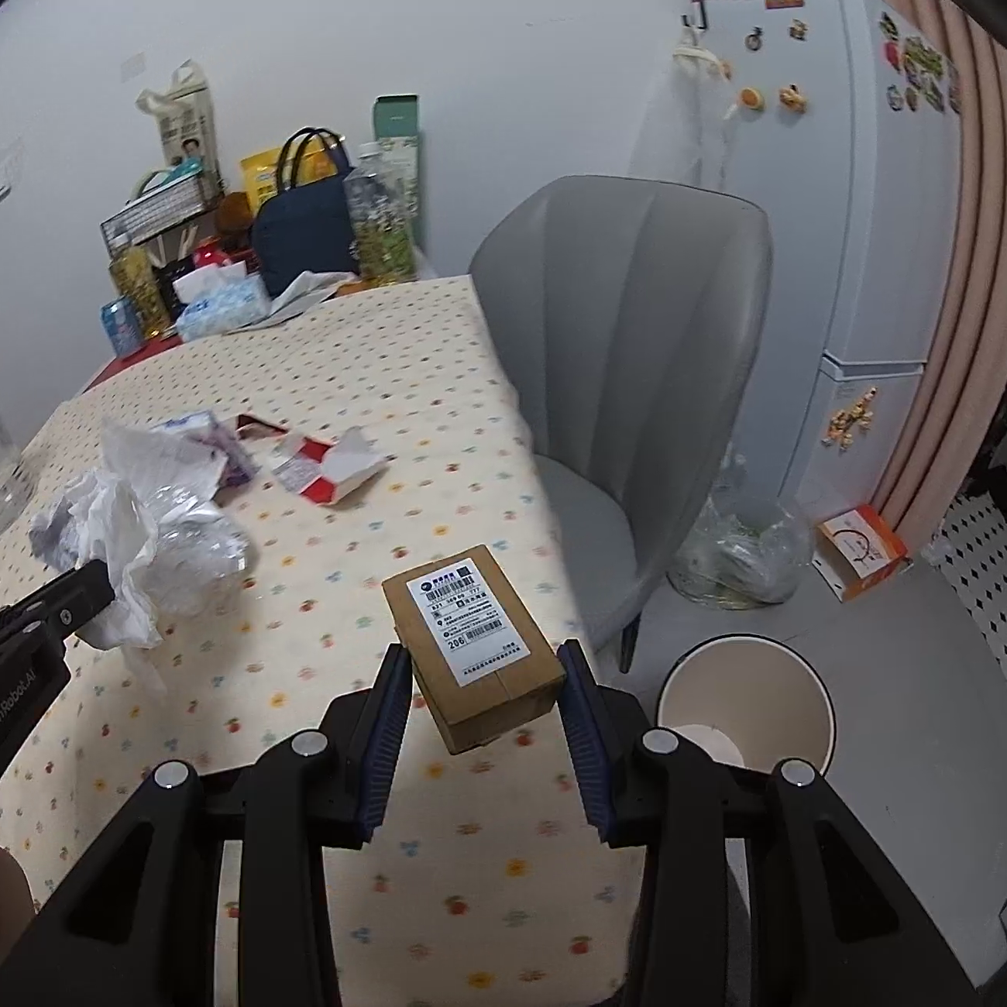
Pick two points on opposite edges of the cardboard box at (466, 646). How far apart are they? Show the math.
Physical size ≈ 3.1 cm
Edges: (415, 671), (530, 617)
Size in pixels = √((530 − 415)² + (671 − 617)²) = 127 px
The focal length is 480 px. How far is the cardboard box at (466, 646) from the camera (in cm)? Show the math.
Depth = focal length × physical size ÷ size in pixels = 480 × 3.1 ÷ 127 = 11.7 cm
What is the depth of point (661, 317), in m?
0.521
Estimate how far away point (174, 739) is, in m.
0.179
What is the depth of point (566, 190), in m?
0.579
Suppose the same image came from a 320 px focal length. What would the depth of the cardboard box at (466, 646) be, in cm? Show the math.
Depth = focal length × physical size ÷ size in pixels = 320 × 3.1 ÷ 127 = 7.8 cm
